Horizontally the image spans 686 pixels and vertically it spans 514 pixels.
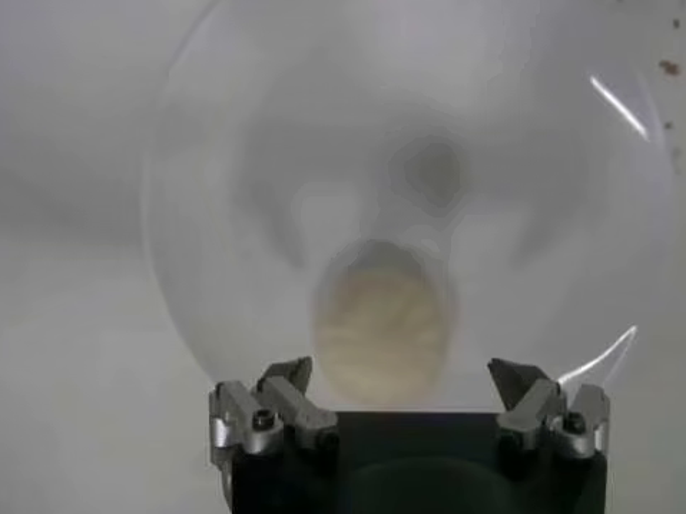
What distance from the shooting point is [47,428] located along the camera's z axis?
295 mm

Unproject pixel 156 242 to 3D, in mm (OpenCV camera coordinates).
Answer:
(-111, -9, 290)

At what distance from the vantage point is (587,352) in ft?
1.000

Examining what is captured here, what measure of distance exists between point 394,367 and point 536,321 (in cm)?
10.0

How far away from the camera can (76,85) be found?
0.290 meters

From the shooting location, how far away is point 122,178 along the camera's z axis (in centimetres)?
29.2

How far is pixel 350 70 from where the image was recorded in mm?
288

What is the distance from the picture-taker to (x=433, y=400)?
30.3 cm

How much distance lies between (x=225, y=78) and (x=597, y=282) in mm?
269

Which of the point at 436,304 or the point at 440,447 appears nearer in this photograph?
the point at 440,447

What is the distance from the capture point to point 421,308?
0.977 feet

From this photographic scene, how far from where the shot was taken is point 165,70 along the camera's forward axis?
29.1 centimetres

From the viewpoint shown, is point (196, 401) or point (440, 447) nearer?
point (440, 447)

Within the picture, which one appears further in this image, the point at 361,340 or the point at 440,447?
the point at 361,340

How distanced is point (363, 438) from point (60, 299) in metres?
0.229

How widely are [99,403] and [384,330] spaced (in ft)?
0.587

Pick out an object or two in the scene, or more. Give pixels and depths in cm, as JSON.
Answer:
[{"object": "baozi", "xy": [378, 319], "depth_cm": 29.6}]

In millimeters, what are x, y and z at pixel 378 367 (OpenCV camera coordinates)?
(23, 70, 297)
